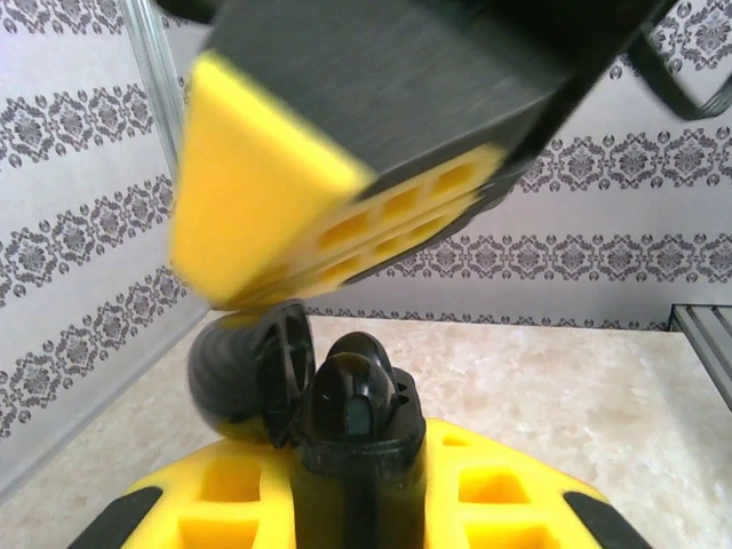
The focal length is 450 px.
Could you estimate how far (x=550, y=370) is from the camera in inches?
20.97

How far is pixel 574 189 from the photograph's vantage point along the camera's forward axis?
1.927 ft

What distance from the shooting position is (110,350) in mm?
623

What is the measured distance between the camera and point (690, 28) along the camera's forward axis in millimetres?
479

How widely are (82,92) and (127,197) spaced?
0.475 ft

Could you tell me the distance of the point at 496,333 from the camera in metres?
0.62

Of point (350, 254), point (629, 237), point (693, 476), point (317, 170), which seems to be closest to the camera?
point (317, 170)

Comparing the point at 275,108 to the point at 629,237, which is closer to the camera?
the point at 275,108

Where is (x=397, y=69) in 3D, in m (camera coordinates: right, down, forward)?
(0.006, -0.033, 0.070)

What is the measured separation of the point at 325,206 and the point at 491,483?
1.93 inches

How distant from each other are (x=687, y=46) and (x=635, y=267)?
268 mm

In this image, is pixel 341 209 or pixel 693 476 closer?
pixel 341 209

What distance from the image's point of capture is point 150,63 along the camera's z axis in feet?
2.16

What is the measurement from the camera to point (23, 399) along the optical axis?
511 mm

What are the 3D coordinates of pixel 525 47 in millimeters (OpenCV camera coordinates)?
(29, -40, 78)

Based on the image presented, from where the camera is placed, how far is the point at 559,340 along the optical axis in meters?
0.58

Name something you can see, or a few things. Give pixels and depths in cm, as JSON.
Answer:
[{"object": "black earbud", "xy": [356, 395], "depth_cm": 6.2}, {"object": "black charging case", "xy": [343, 503], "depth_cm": 5.9}]

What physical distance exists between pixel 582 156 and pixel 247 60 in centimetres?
59.4
